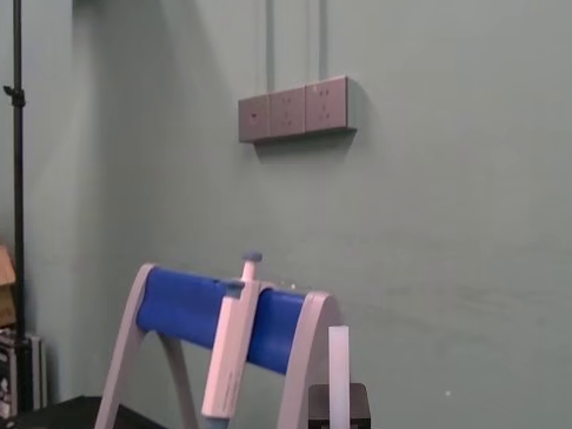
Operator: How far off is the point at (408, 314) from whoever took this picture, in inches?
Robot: It's roughly 29.1 inches from the lens.
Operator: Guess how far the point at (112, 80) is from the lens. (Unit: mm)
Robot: Close to 1331 millimeters.
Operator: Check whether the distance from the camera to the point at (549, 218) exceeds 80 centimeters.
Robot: Nope
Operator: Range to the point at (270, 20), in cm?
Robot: Roughly 93.9 centimeters from the viewpoint.
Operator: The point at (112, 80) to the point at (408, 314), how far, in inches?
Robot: Just about 41.4 inches.
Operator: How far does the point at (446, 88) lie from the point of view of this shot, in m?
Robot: Roughly 0.702 meters from the viewpoint.
